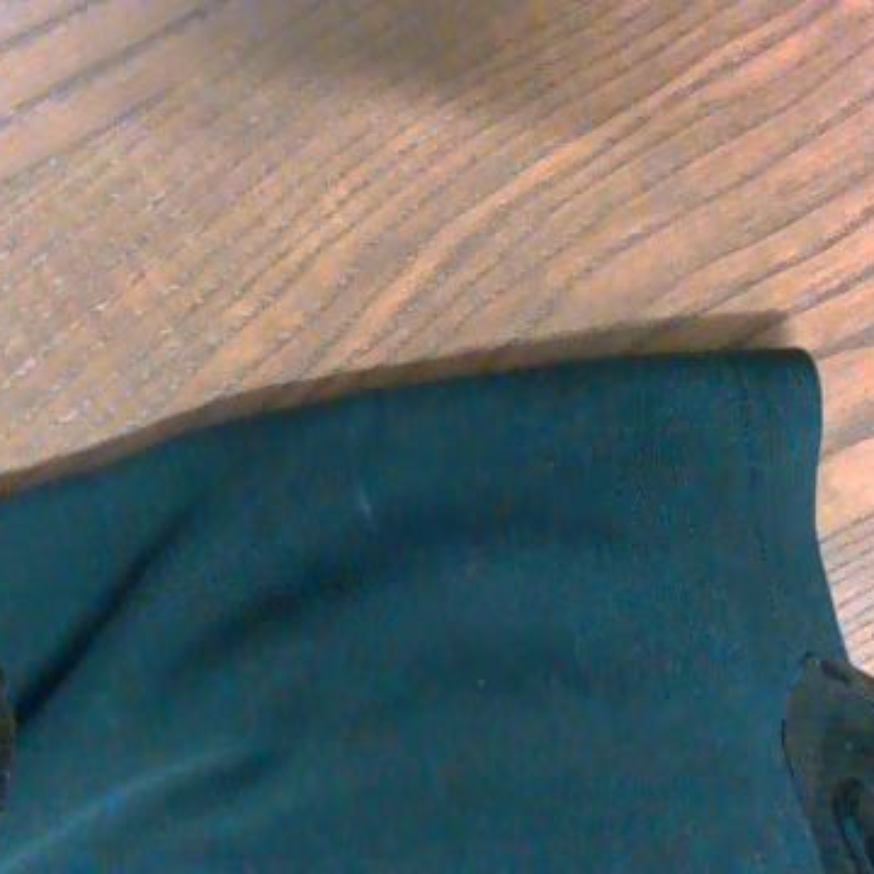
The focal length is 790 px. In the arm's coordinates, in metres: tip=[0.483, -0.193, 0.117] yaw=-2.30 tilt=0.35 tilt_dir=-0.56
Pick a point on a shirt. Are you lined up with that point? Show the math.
Shirt: at (399, 559)
Going straight down, the gripper lands at: (421, 521)
Error right in the picture: about -0.006 m
Error up in the picture: about -0.011 m
Picture right, in the arm's axes = (cos(yaw), sin(yaw)) = (cos(-2.30), sin(-2.30)) = (-0.666, -0.746)
Picture up, in the arm's axes = (-sin(yaw), cos(yaw)) = (0.746, -0.666)
Move = error right * picture right + error up * picture up = -0.006 * (-0.666, -0.746) + (-0.011) * (0.746, -0.666) = (-0.004, 0.012) m
New position = tip + move = (0.483, -0.193) + (-0.004, 0.012) = (0.479, -0.181) m
Length of the move = sqrt((-0.004)^2 + 0.012^2) = 0.013 m
Lined up (within 0.02 m)? 0.013 < 0.02, so yes
